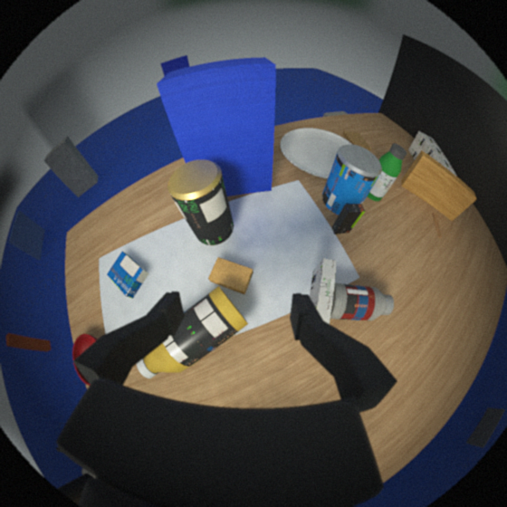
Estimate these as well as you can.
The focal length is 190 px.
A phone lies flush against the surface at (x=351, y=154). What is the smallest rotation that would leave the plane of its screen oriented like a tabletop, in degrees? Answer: Around 0°
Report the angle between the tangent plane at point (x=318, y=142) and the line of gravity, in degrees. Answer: Around 90°
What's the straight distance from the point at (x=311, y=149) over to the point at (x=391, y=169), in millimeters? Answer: Around 197 millimetres
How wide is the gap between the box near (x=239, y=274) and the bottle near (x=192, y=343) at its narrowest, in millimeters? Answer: Around 7 millimetres
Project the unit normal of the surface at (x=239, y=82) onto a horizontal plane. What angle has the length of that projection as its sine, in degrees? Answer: Around 90°
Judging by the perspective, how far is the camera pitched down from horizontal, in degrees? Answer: Around 67°
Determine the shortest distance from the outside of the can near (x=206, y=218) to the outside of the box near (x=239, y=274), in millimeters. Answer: Around 27 millimetres
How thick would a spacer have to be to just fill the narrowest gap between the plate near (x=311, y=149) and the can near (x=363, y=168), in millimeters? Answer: Around 9 millimetres
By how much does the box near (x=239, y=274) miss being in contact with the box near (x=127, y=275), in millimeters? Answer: Around 110 millimetres
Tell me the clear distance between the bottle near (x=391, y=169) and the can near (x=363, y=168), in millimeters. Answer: Around 34 millimetres
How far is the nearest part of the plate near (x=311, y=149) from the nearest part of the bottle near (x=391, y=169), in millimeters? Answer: Around 25 millimetres
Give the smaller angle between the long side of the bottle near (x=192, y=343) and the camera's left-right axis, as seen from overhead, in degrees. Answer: Around 39°
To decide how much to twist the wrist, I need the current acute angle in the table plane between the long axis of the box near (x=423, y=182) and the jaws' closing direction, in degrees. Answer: Around 27°
